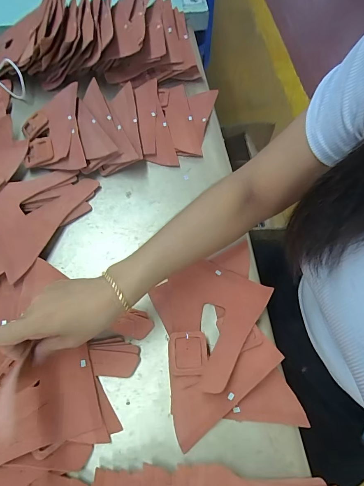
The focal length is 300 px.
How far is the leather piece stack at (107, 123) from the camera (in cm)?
53.6
